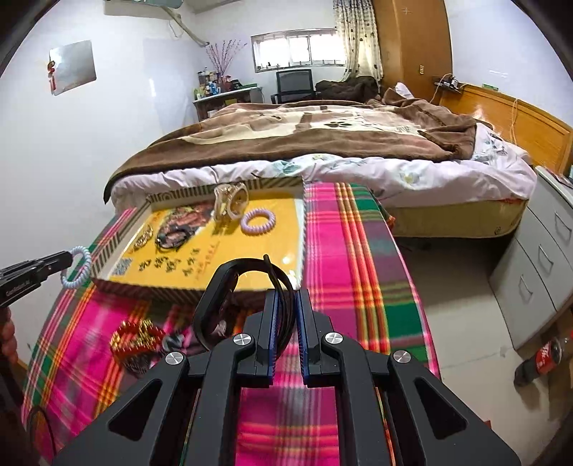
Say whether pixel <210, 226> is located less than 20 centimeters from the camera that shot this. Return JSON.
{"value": false}
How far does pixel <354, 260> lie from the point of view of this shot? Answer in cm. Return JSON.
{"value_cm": 25.3}
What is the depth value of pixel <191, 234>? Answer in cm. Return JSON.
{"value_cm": 31.9}
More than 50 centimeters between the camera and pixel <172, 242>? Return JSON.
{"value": false}
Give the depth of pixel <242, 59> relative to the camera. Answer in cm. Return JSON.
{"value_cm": 203.4}
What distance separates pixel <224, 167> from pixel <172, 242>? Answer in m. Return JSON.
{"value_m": 0.419}
